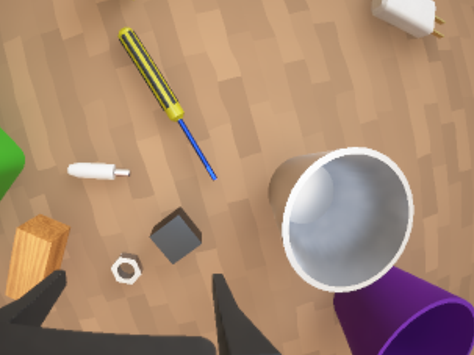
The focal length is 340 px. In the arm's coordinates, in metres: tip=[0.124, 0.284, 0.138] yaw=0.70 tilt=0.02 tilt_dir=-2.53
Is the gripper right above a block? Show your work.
Block: pixel (175, 235)
Where the gripper would land: (159, 220)
Offset right in the picture ≈ 0.012 m
Offset up in the picture ≈ -0.004 m
Picture right, in the arm's axes = (cos(yaw), sin(yaw)) = (cos(0.70), sin(0.70)) = (0.765, 0.644)
Picture up, in the arm's axes = (-sin(yaw), cos(yaw)) = (-0.644, 0.765)
Move = offset right * picture right + offset up * picture up = 0.012 * (0.765, 0.644) + (-0.004) * (-0.644, 0.765) = (0.012, 0.005) m
Target = tip + move = (0.124, 0.284) + (0.012, 0.005) = (0.136, 0.289) m
Length of the move = sqrt(0.012^2 + 0.005^2) = 0.013 m
Lined up (within 0.02 m)? 0.013 < 0.02, so yes
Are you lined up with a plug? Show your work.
Plug: pixel (97, 171)
Where the gripper would land: (159, 220)
Offset right in the picture ≈ -0.040 m
Offset up in the picture ≈ 0.035 m
Picture right, in the arm's axes = (cos(yaw), sin(yaw)) = (cos(0.70), sin(0.70)) = (0.765, 0.644)
Picture up, in the arm's axes = (-sin(yaw), cos(yaw)) = (-0.644, 0.765)
Move = offset right * picture right + offset up * picture up = -0.040 * (0.765, 0.644) + 0.035 * (-0.644, 0.765) = (-0.053, 0.001) m
Target = tip + move = (0.124, 0.284) + (-0.053, 0.001) = (0.071, 0.285) m
Length of the move = sqrt((-0.053)^2 + 0.001^2) = 0.053 m
Lined up (within 0.02 m)? 0.053 >= 0.02, so no
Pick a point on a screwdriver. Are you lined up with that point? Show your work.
Screwdriver: pixel (158, 86)
Where the gripper would land: (159, 220)
Offset right in the picture ≈ 0.000 m
Offset up in the picture ≈ 0.089 m
Picture right, in the arm's axes = (cos(yaw), sin(yaw)) = (cos(0.70), sin(0.70)) = (0.765, 0.644)
Picture up, in the arm's axes = (-sin(yaw), cos(yaw)) = (-0.644, 0.765)
Move = offset right * picture right + offset up * picture up = 0.000 * (0.765, 0.644) + 0.089 * (-0.644, 0.765) = (-0.057, 0.068) m
Target = tip + move = (0.124, 0.284) + (-0.057, 0.068) = (0.067, 0.352) m
Length of the move = sqrt((-0.057)^2 + 0.068^2) = 0.089 m
Lined up (within 0.02 m)? 0.089 >= 0.02, so no
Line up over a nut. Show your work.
Nut: pixel (122, 274)
Where the gripper would land: (159, 220)
Offset right in the picture ≈ -0.027 m
Offset up in the picture ≈ -0.040 m
Picture right, in the arm's axes = (cos(yaw), sin(yaw)) = (cos(0.70), sin(0.70)) = (0.765, 0.644)
Picture up, in the arm's axes = (-sin(yaw), cos(yaw)) = (-0.644, 0.765)
Move = offset right * picture right + offset up * picture up = -0.027 * (0.765, 0.644) + (-0.040) * (-0.644, 0.765) = (0.005, -0.048) m
Target = tip + move = (0.124, 0.284) + (0.005, -0.048) = (0.129, 0.236) m
Length of the move = sqrt(0.005^2 + (-0.048)^2) = 0.048 m
Lined up already (within 0.02 m)? 0.048 >= 0.02, so no
